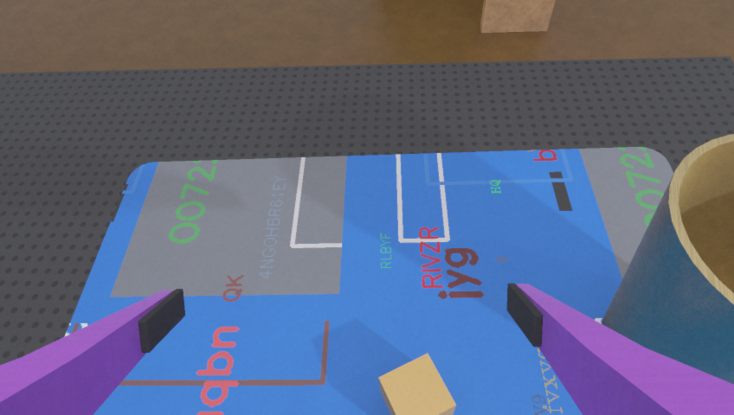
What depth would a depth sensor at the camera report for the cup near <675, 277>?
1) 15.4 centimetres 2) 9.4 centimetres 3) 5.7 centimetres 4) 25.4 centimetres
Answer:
1
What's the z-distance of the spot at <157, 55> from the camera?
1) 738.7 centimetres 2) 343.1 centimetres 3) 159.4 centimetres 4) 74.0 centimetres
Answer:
3
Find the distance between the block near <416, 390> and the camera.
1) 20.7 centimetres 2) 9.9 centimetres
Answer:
1
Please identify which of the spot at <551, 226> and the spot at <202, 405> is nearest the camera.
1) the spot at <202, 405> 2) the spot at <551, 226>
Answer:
1
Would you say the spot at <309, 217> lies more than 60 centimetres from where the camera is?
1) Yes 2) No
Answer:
2
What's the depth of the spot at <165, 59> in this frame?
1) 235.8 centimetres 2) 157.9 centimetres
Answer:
2
